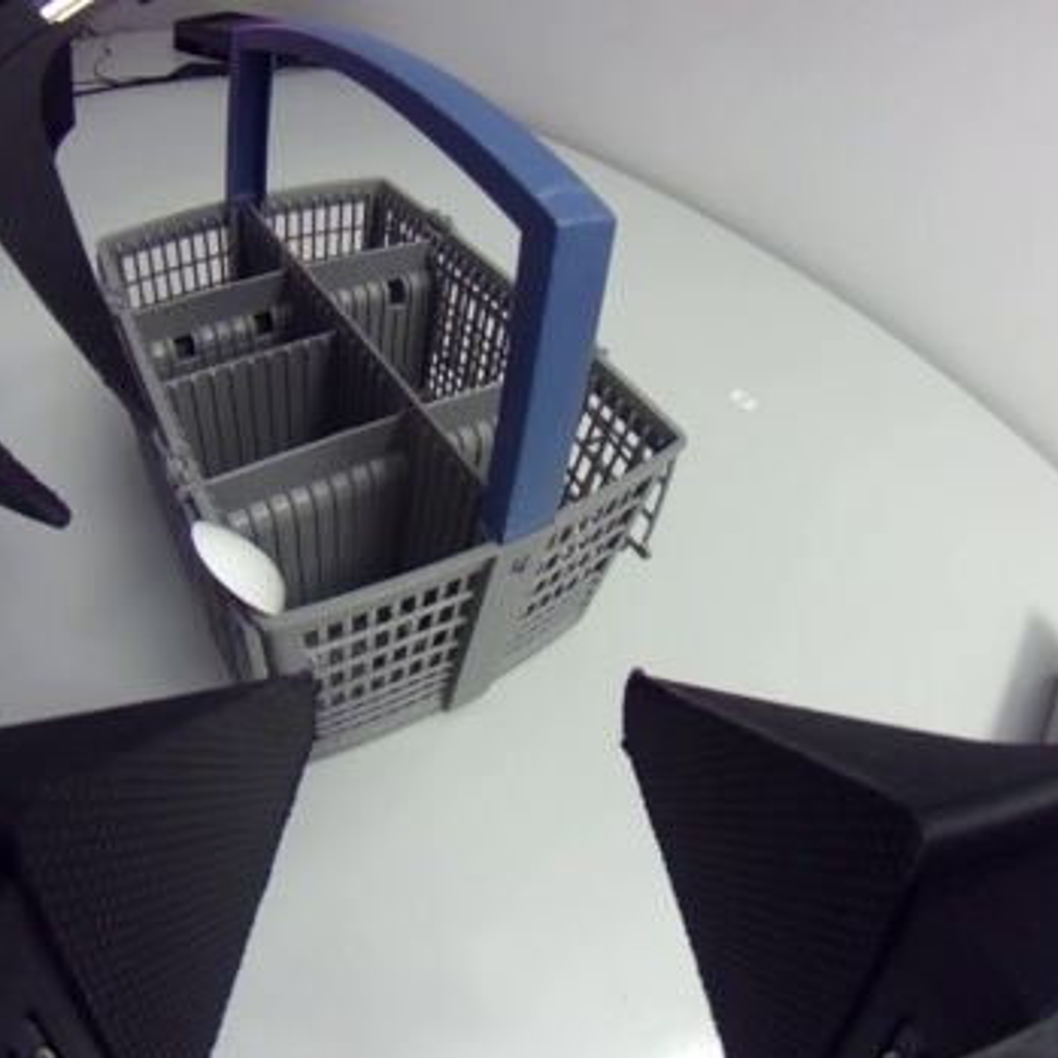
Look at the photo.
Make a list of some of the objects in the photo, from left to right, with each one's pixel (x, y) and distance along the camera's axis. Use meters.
- white spoon: [231, 559]; 0.151 m
- gray plastic cutlery basket: [325, 371]; 0.251 m

